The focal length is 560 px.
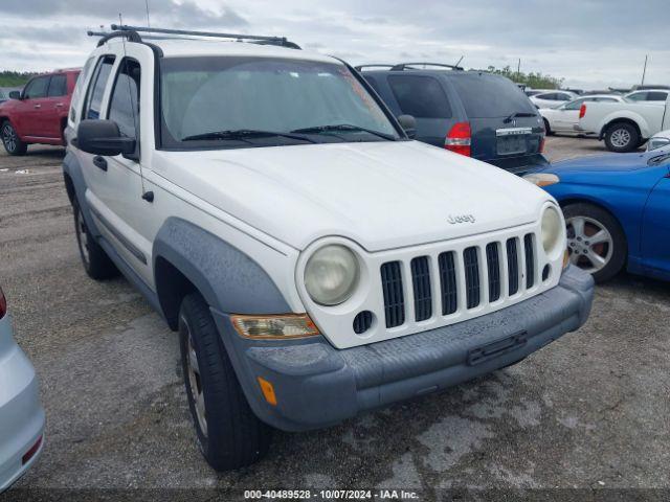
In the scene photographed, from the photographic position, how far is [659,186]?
4227mm

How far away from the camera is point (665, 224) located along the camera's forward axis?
13.6 feet

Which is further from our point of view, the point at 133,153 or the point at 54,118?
the point at 54,118

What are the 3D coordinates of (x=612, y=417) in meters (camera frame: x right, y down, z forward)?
(1.45, 0.87, 2.93)

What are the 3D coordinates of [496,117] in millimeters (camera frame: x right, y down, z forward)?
(1830, -1510, 6359)

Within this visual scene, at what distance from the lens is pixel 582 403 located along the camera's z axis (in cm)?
307

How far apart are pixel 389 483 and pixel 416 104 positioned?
4970 mm

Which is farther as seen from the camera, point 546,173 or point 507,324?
point 546,173

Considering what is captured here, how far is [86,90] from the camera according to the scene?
14.9ft

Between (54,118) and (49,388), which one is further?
(54,118)

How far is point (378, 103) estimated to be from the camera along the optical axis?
4.02 meters

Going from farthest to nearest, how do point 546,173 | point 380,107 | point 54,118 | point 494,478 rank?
point 54,118
point 546,173
point 380,107
point 494,478

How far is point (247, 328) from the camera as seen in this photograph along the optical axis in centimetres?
204

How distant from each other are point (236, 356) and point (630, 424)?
2.10 metres

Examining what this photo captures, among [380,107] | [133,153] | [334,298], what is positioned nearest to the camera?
[334,298]

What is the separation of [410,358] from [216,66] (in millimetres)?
2184

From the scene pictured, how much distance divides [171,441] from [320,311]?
1.23 meters

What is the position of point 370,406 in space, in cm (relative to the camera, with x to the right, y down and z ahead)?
(13, 57, 206)

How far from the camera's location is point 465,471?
253 cm

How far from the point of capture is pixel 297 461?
2.58 metres

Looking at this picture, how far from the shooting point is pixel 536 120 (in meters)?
6.79

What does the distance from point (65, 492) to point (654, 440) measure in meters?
2.73

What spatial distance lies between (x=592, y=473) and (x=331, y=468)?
1.17 metres
